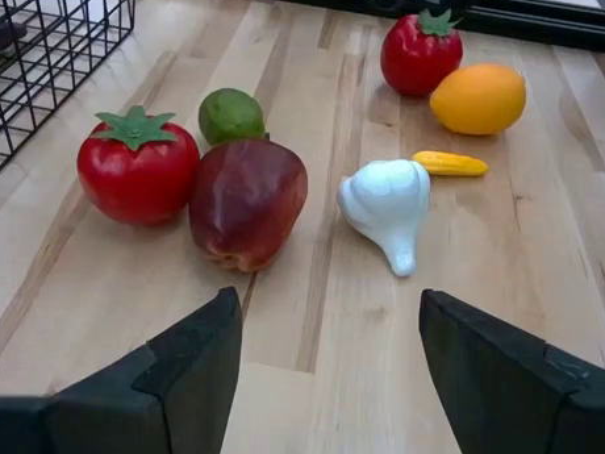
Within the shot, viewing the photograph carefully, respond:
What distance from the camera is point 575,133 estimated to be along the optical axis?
391 millimetres

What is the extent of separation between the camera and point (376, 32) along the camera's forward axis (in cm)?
47.7

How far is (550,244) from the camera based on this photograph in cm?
30.2

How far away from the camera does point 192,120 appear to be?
0.35 m

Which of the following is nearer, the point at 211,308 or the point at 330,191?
the point at 211,308

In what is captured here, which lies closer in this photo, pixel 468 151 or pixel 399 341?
pixel 399 341

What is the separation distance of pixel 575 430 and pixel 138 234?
0.26 metres

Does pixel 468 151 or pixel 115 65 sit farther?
pixel 115 65

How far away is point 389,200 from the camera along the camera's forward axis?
0.830 ft

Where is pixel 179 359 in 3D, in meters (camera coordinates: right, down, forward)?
(-0.020, 0.021, 0.068)

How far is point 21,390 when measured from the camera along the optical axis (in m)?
0.21

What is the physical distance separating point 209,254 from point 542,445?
0.20m

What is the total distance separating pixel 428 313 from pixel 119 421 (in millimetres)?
74

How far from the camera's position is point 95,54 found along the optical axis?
1.300 feet

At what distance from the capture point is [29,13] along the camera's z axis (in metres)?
0.43

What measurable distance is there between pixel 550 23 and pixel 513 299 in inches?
15.27

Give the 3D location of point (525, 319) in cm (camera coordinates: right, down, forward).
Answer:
(13.6, 5.6, 26.1)

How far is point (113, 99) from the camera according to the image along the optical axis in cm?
35.8

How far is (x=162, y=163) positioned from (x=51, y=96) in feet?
0.61

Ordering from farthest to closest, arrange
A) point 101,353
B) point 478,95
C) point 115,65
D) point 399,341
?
point 115,65 → point 478,95 → point 399,341 → point 101,353

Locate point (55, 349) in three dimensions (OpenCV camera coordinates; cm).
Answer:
(-13.1, 6.5, 22.1)

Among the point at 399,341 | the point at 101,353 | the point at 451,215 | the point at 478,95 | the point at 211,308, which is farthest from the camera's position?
the point at 478,95

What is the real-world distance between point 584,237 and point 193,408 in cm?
32.7
